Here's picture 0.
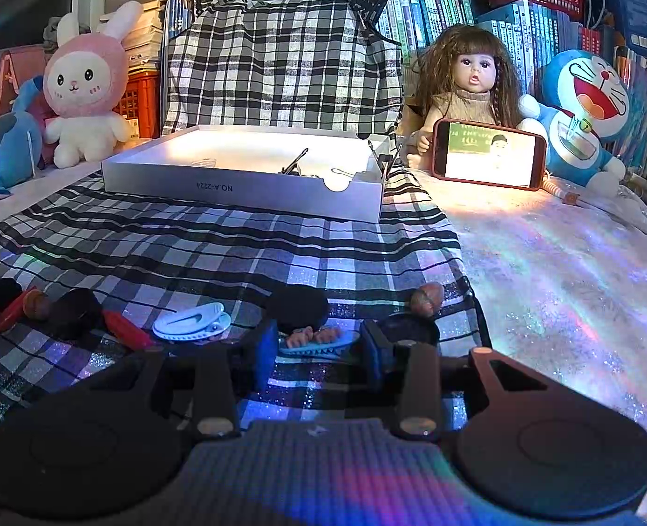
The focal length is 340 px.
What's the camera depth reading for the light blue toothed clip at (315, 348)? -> Approximately 153 mm
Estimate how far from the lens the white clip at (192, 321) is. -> Approximately 161 mm
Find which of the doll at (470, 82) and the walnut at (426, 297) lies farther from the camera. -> The doll
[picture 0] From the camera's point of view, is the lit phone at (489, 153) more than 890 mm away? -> No
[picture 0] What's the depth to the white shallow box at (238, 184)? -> Approximately 300 mm
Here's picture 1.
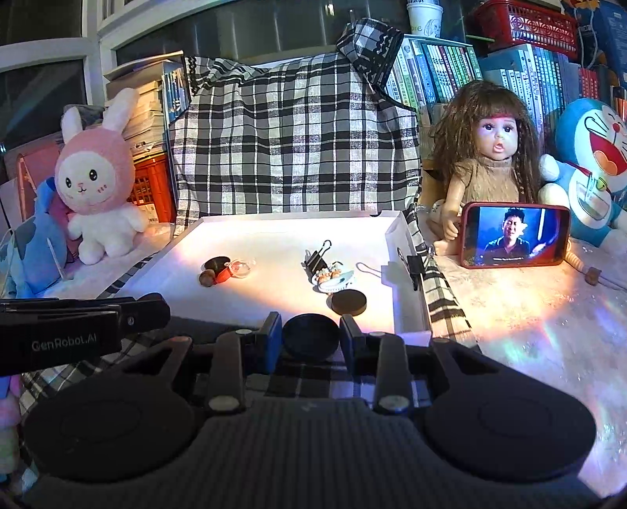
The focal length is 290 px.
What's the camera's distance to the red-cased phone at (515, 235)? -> Approximately 290 mm
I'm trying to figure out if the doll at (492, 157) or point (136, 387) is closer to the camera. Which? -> Point (136, 387)
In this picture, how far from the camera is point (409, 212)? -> Approximately 387 mm
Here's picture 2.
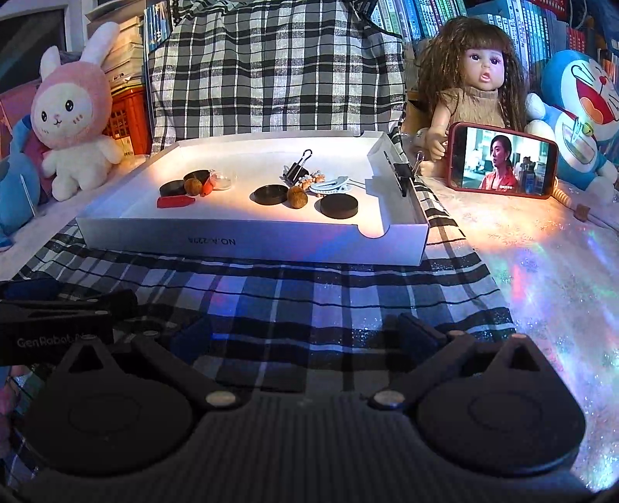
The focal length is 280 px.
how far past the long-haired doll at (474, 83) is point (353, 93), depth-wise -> Approximately 74 mm
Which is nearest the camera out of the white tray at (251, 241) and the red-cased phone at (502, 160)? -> The white tray
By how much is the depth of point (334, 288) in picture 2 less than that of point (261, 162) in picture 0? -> 245 mm
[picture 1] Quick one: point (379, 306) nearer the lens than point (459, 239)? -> Yes
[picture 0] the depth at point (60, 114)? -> Approximately 433 mm
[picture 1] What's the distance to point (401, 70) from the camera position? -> Approximately 421 mm
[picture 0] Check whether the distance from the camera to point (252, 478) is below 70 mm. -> Yes
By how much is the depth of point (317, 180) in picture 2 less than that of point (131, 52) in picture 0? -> 197 mm
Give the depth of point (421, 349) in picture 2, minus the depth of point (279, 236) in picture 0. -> -160 mm
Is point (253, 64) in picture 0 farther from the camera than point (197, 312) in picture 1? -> Yes
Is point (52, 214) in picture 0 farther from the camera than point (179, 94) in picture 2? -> No
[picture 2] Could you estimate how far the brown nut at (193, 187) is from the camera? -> Approximately 290 mm
